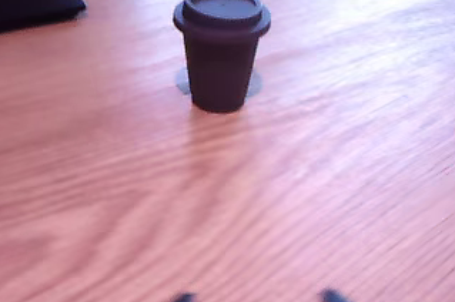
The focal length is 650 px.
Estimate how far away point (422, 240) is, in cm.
20.3
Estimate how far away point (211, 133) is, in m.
0.245
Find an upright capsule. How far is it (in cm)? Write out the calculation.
Location: (221, 49)
Edges: (183, 37), (255, 60)
Size in pixels = √((255 - 183)² + (60 - 37)²) = 76 px
True size ≈ 2.8 cm
Depth = focal length × true size / size in pixels = 650 × 2.8 / 76 = 23.9 cm
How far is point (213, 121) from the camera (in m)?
0.252
